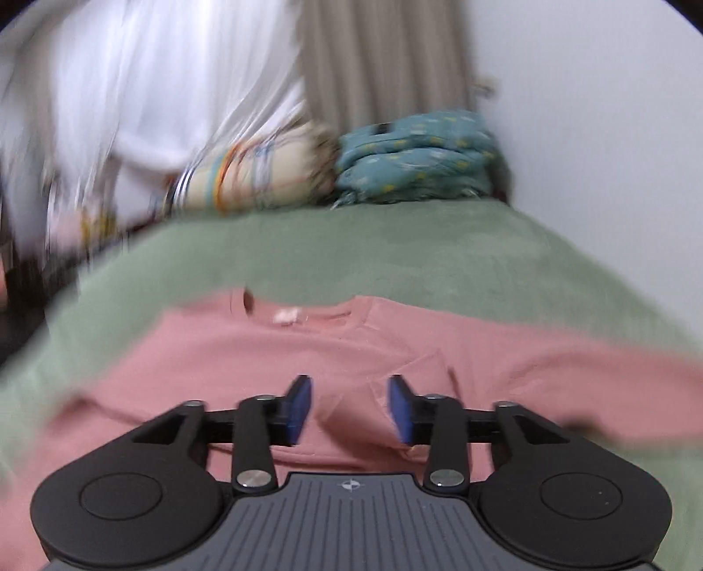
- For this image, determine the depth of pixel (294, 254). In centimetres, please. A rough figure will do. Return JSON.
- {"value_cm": 62}
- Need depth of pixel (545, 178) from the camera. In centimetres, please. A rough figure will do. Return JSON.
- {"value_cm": 86}
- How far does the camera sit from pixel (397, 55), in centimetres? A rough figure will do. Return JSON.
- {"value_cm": 127}
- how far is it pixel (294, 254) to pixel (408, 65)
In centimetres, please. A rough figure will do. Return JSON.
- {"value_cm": 133}
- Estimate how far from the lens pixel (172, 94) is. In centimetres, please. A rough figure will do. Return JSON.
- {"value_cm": 141}
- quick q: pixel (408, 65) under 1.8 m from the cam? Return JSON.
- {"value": true}
